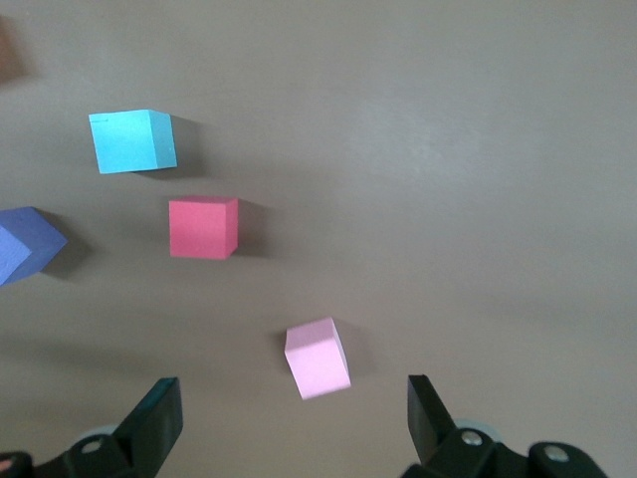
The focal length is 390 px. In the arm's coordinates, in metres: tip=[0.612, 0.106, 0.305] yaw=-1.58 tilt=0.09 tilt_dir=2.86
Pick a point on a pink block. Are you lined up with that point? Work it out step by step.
Pink block: at (315, 354)
Where the gripper would land: (315, 237)
Error right in the image ≈ -0.001 m
Error up in the image ≈ -0.121 m
Image right, in the arm's axes = (cos(yaw), sin(yaw)) = (cos(-1.58), sin(-1.58)) = (-0.009, -1.000)
Image up, in the arm's axes = (-sin(yaw), cos(yaw)) = (1.000, -0.009)
Move = error right × image right + error up × image up = -0.001 × (-0.009, -1.000) + (-0.121) × (1.000, -0.009) = (-0.121, 0.002) m
Goal = tip + move = (0.612, 0.106) + (-0.121, 0.002) = (0.491, 0.108) m
Length of the move = √((-0.121)² + 0.002²) = 0.121 m
Lined up (within 0.02 m)? 0.121 ≥ 0.02, so no
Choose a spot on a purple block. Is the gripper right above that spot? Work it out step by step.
Purple block: at (30, 241)
Where the gripper would land: (315, 237)
Error right in the image ≈ -0.309 m
Error up in the image ≈ 0.010 m
Image right, in the arm's axes = (cos(yaw), sin(yaw)) = (cos(-1.58), sin(-1.58)) = (-0.009, -1.000)
Image up, in the arm's axes = (-sin(yaw), cos(yaw)) = (1.000, -0.009)
Move = error right × image right + error up × image up = -0.309 × (-0.009, -1.000) + 0.010 × (1.000, -0.009) = (0.013, 0.309) m
Goal = tip + move = (0.612, 0.106) + (0.013, 0.309) = (0.625, 0.415) m
Length of the move = √(0.013² + 0.309²) = 0.309 m
Lined up (within 0.02 m)? 0.309 ≥ 0.02, so no
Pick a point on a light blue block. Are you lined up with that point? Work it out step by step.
Light blue block: at (131, 139)
Where the gripper would land: (315, 237)
Error right in the image ≈ -0.182 m
Error up in the image ≈ 0.114 m
Image right, in the arm's axes = (cos(yaw), sin(yaw)) = (cos(-1.58), sin(-1.58)) = (-0.009, -1.000)
Image up, in the arm's axes = (-sin(yaw), cos(yaw)) = (1.000, -0.009)
Move = error right × image right + error up × image up = -0.182 × (-0.009, -1.000) + 0.114 × (1.000, -0.009) = (0.116, 0.181) m
Goal = tip + move = (0.612, 0.106) + (0.116, 0.181) = (0.728, 0.287) m
Length of the move = √(0.116² + 0.181²) = 0.215 m
Lined up (within 0.02 m)? 0.215 ≥ 0.02, so no
